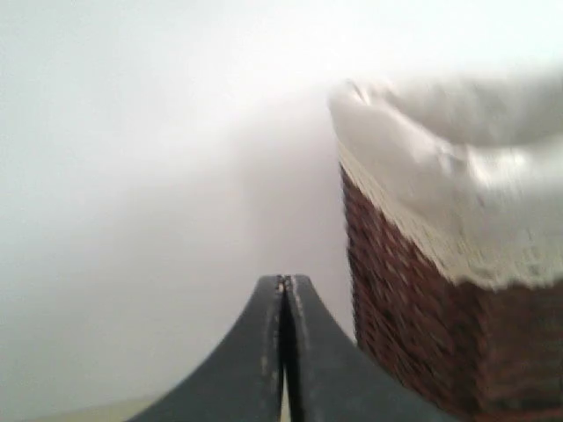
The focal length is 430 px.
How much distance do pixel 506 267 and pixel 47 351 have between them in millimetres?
506

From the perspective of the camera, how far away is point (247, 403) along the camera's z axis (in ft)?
0.204

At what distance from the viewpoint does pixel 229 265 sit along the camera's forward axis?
518 millimetres

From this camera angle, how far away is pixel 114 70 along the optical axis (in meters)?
0.411

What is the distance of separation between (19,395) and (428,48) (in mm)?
624

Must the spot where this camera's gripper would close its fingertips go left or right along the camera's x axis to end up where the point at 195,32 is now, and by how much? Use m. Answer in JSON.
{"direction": "left", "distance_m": 0.081}

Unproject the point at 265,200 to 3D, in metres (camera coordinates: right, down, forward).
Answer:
(-0.017, 0.010, 0.494)

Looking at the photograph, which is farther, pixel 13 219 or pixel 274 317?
pixel 13 219

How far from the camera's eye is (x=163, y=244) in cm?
49.1

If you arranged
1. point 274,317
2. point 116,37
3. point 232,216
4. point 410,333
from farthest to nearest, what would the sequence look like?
point 232,216
point 116,37
point 410,333
point 274,317

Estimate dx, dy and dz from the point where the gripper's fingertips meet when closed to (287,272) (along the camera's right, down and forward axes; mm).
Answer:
(7, 68, 417)

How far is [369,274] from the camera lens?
363mm

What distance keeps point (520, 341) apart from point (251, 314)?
0.228m

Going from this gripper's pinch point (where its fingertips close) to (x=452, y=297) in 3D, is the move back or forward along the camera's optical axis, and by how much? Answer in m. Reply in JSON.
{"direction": "forward", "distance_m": 0.144}

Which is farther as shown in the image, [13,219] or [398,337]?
[13,219]

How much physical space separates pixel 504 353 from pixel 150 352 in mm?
421

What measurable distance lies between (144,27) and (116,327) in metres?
0.342

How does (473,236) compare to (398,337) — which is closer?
(473,236)

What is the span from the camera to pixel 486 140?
44.9cm

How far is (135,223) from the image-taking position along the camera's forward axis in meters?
0.475

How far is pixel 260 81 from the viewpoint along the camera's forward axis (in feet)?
1.448

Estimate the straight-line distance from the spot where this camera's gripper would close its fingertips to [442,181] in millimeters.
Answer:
161

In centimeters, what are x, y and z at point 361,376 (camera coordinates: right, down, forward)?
(1.3, 3.0, 7.0)

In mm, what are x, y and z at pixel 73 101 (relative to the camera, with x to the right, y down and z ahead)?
(-196, -85, 415)

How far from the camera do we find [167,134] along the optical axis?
1.455 feet

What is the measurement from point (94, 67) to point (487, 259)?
0.366 m

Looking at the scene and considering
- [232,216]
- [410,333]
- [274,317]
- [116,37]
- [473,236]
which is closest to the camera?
[274,317]
